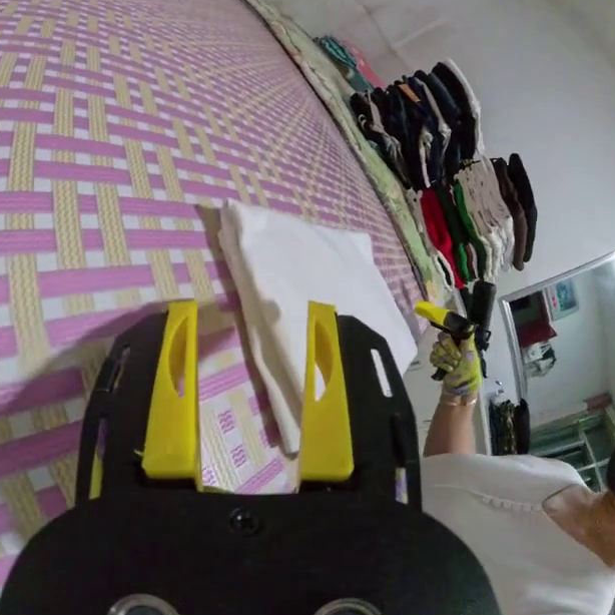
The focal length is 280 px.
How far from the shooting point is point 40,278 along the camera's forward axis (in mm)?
93

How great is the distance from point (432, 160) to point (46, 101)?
120.1 centimetres

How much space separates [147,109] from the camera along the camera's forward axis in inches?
7.22

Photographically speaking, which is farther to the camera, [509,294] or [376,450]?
[509,294]

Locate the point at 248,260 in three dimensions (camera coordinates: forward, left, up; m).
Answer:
(0.199, 0.042, 0.034)

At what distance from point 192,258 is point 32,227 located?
0.105 metres

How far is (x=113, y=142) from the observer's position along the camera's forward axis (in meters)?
0.147

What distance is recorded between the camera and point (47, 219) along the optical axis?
0.332 feet

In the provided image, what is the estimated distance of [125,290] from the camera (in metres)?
0.132

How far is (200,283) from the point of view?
0.584ft

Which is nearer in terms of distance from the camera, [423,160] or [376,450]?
[376,450]

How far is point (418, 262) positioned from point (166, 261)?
77.7 centimetres

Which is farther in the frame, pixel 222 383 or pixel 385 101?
pixel 385 101

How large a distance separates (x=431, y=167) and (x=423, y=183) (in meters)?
0.081

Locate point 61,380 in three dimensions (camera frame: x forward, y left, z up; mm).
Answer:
(91, 108, -34)

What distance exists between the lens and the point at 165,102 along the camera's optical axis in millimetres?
205

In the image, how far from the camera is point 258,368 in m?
0.193

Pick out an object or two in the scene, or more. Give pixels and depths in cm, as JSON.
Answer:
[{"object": "woven mat", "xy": [28, 193], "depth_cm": 9.3}]
